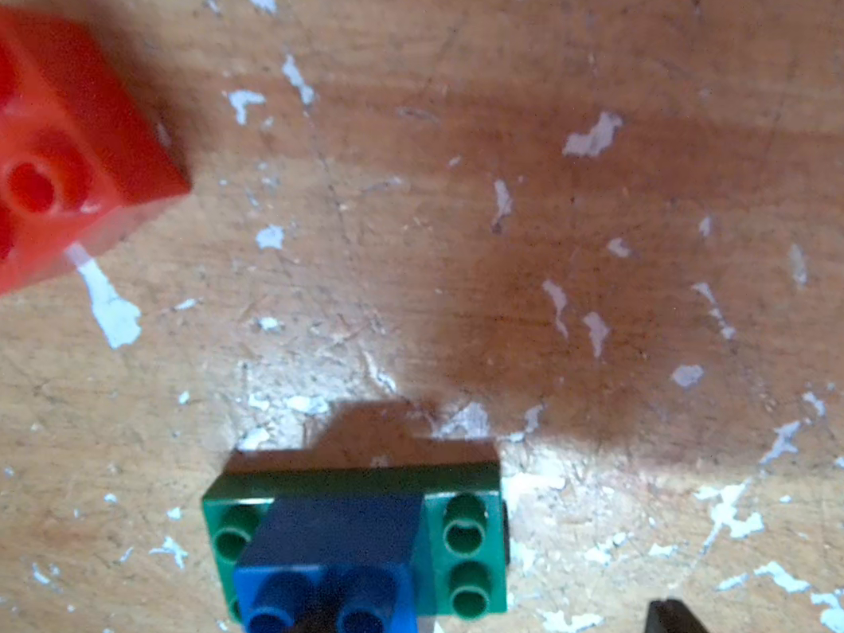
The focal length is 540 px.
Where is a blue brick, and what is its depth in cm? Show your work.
Position in the image: (331, 549)
Edges: (238, 609), (414, 606)
Span in the image = √((414 - 238)² + (609 - 606)²) = 176 px
True span ≈ 3.2 cm
Distance = focal length · true span / span in the image = 540 · 3.2 / 176 = 9.8 cm
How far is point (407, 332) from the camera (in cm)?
11.1
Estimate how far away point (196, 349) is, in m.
0.11
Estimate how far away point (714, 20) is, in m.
0.09
